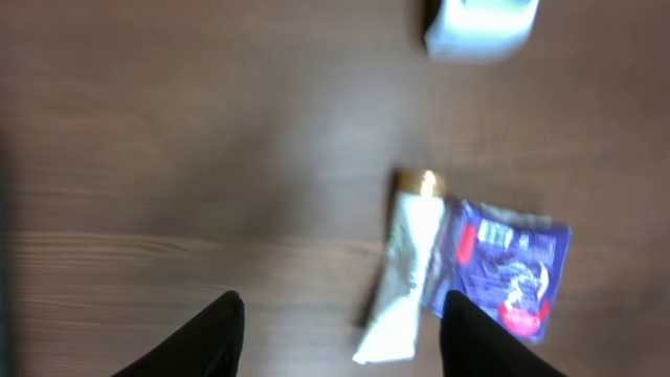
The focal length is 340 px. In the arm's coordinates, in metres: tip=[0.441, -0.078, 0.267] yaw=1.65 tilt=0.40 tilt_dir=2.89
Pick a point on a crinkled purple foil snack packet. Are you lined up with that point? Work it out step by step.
Crinkled purple foil snack packet: pixel (500, 252)
Where the gripper would land: (300, 202)
Gap right in the image ≈ 0.196 m
Gap up in the image ≈ -0.046 m
Image right, in the arm's axes = (cos(yaw), sin(yaw)) = (cos(1.65), sin(1.65)) = (-0.079, 0.997)
Image up, in the arm's axes = (-sin(yaw), cos(yaw)) = (-0.997, -0.079)
Move = gap right × image right + gap up × image up = 0.196 × (-0.079, 0.997) + (-0.046) × (-0.997, -0.079) = (0.030, 0.199) m
Goal = tip + move = (0.441, -0.078) + (0.030, 0.199) = (0.471, 0.121) m
Length of the move = √(0.030² + 0.199²) = 0.201 m
Lined up (within 0.02 m)? 0.201 ≥ 0.02, so no
